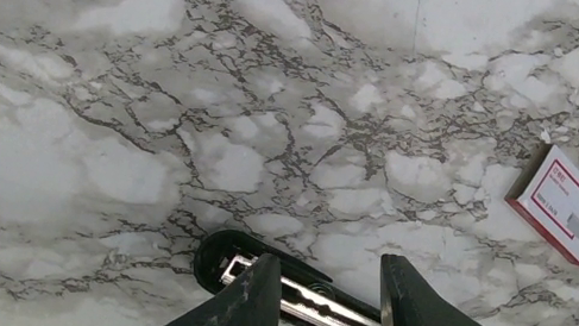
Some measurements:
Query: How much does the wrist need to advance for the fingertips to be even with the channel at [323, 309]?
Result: approximately 2.6 centimeters
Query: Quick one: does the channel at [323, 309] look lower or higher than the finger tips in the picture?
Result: lower
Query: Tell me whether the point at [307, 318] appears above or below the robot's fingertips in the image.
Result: below
